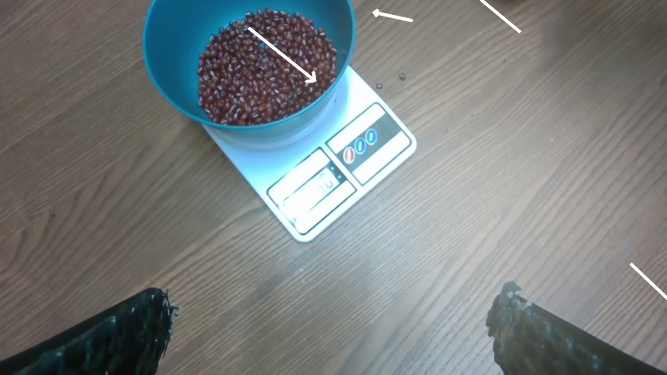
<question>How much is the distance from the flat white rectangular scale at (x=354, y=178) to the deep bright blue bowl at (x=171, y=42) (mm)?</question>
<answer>202</answer>
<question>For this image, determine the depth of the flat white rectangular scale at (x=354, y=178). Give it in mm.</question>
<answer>328</answer>
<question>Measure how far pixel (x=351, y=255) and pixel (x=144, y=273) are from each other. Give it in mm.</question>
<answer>203</answer>
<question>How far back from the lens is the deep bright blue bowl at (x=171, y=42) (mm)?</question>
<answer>291</answer>
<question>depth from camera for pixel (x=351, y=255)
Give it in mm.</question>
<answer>327</answer>
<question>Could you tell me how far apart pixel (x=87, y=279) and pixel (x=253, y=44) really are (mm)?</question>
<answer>281</answer>
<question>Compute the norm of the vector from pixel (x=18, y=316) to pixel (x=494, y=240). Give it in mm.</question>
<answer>464</answer>
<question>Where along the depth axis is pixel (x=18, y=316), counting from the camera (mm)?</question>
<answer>321</answer>
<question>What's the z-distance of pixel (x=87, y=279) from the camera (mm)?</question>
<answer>327</answer>
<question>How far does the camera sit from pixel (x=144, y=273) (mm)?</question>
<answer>328</answer>
